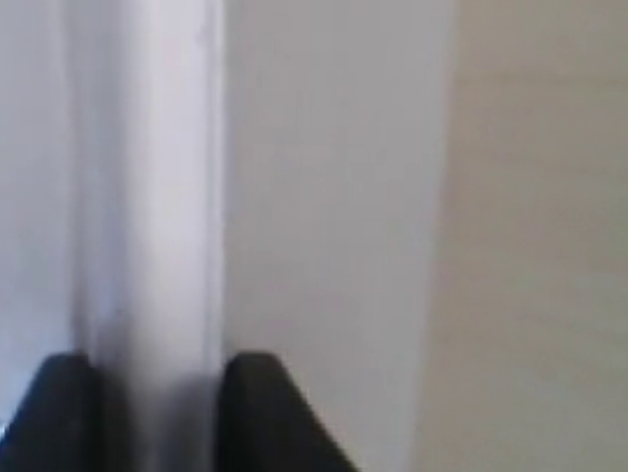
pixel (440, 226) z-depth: 17 cm.
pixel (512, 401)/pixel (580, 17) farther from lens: Pixel (512, 401).
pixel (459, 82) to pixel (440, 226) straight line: 2 cm.
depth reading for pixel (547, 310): 17 cm.
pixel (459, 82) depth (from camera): 16 cm.
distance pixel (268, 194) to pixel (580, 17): 6 cm.
